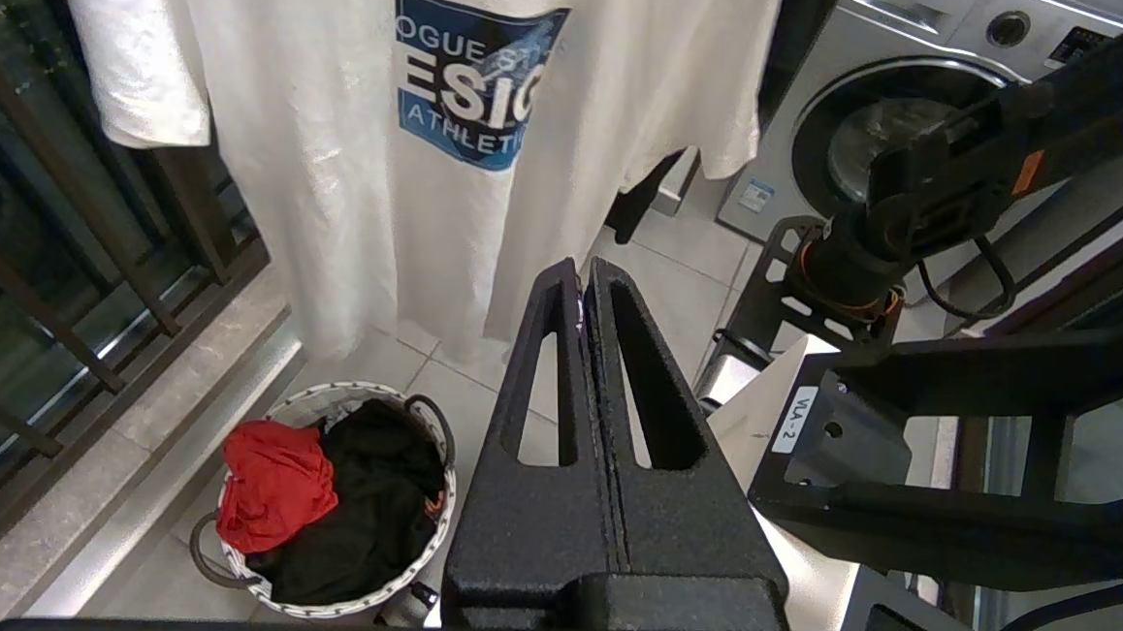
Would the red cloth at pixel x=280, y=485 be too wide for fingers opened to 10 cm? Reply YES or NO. YES
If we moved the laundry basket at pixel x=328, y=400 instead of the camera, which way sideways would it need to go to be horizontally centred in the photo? right
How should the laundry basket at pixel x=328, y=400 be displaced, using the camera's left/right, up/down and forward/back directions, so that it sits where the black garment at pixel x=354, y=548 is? 7.7 cm to the right, 20.5 cm down and 12.4 cm back
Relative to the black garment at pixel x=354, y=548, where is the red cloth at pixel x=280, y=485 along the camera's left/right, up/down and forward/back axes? 10.9 cm to the left, 9.8 cm up and 0.8 cm back
